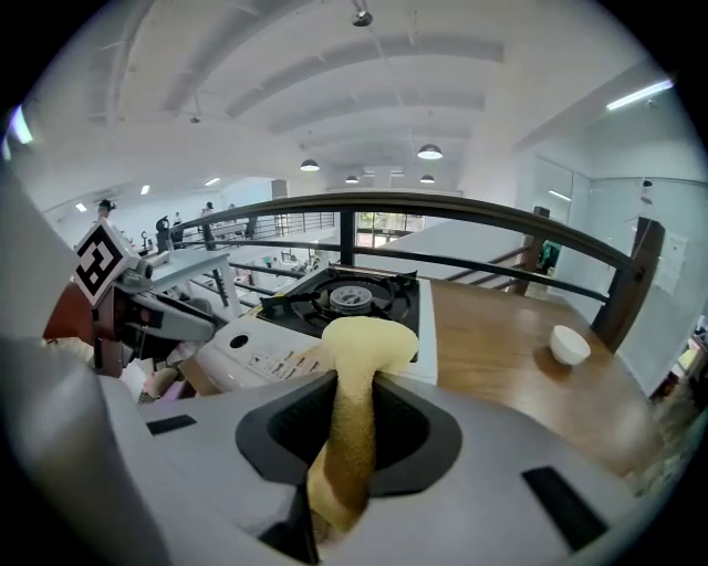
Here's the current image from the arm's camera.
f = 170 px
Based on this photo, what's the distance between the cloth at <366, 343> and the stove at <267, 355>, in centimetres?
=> Roughly 11.1 cm in a straight line.
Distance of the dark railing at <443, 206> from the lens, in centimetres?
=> The camera is 50.9 cm from the dark railing at <443, 206>.
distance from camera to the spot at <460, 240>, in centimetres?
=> I'd say 186.5 cm.
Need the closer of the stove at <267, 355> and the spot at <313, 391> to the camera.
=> That's the spot at <313, 391>.
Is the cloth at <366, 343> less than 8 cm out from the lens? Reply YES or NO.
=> NO.
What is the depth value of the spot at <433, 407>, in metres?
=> About 0.060 m from the camera.
